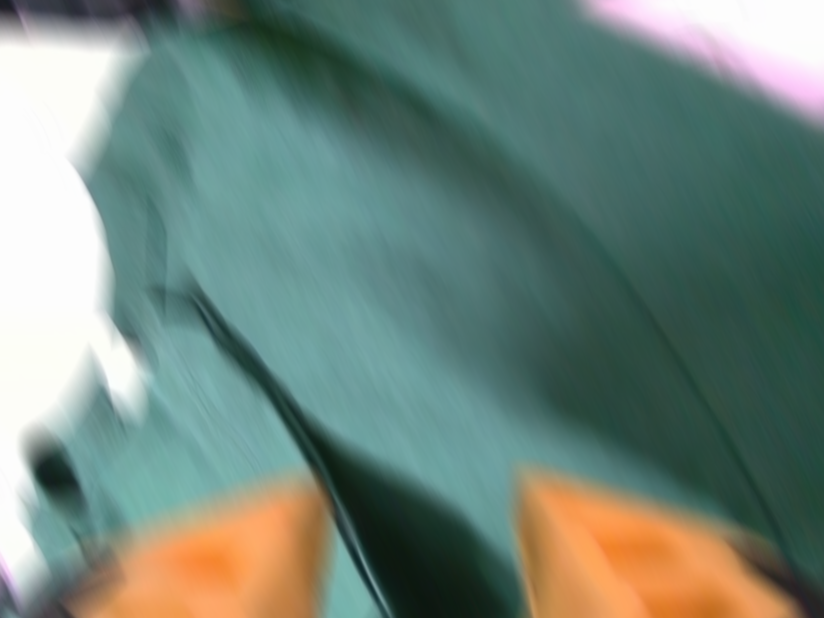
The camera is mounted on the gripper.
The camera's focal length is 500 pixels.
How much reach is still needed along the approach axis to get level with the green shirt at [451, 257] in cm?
Roughly 4.4 centimeters.
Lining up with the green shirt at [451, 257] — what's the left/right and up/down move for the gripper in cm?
Right: 0.8 centimeters; up: 3.2 centimeters.
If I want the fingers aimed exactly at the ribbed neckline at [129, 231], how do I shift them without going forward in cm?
Left: 11.1 centimeters; up: 1.7 centimeters.
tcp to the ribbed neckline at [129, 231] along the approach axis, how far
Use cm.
Roughly 11.9 centimeters.
